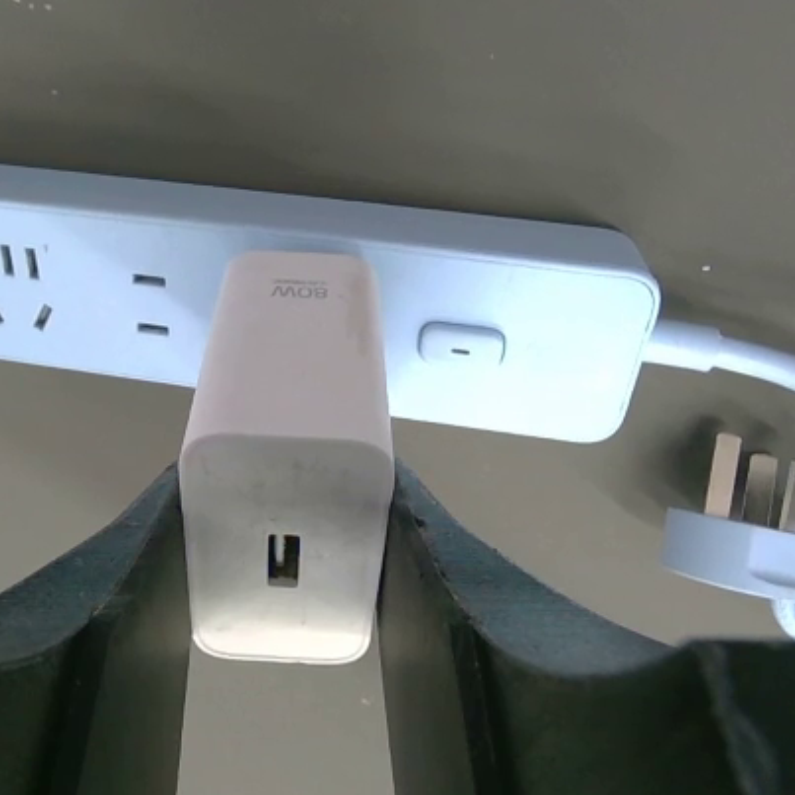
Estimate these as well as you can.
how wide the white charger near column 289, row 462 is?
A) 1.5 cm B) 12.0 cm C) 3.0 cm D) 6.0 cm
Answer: C
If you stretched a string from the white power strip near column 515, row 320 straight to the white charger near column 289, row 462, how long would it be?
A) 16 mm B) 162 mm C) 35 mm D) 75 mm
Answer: D
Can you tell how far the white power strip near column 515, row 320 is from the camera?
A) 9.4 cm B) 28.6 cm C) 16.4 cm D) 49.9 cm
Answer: C
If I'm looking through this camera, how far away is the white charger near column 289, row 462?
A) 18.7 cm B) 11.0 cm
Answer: B
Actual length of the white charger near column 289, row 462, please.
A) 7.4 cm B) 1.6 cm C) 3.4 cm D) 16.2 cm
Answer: A
